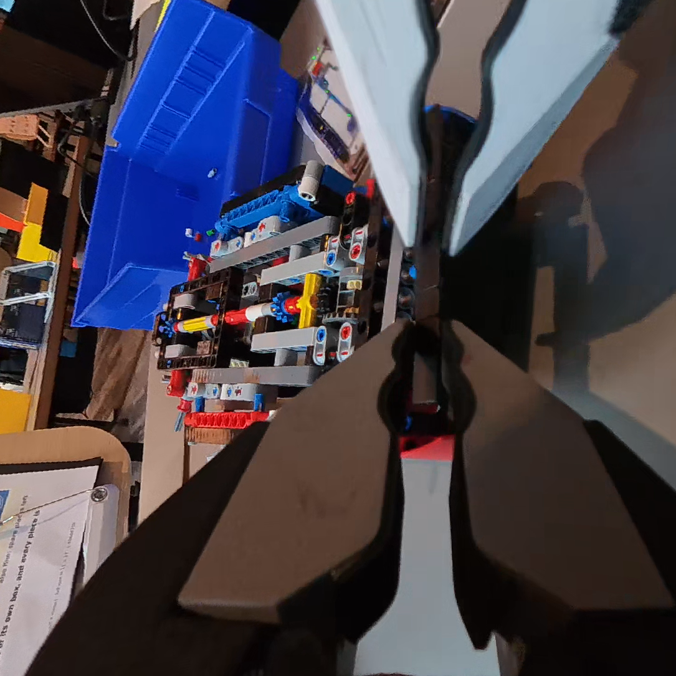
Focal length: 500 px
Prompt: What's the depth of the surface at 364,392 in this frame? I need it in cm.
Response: approximately 10.2 cm

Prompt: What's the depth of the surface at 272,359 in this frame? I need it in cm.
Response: approximately 25.1 cm

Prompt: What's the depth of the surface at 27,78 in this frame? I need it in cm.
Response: approximately 83.6 cm

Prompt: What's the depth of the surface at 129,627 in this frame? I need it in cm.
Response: approximately 6.5 cm

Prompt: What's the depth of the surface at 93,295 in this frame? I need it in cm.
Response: approximately 61.1 cm

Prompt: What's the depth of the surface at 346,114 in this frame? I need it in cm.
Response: approximately 37.0 cm

